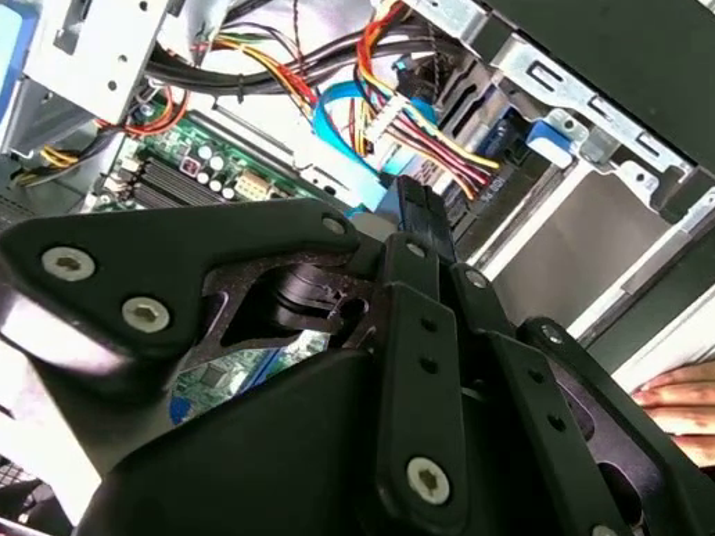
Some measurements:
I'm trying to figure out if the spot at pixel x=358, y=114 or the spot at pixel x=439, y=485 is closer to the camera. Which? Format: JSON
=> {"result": "spot at pixel x=439, y=485"}
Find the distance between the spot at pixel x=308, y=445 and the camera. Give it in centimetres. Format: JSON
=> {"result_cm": 7.2}
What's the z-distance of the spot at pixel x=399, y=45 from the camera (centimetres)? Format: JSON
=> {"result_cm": 26.3}
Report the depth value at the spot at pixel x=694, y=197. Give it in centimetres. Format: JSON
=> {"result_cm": 19.2}
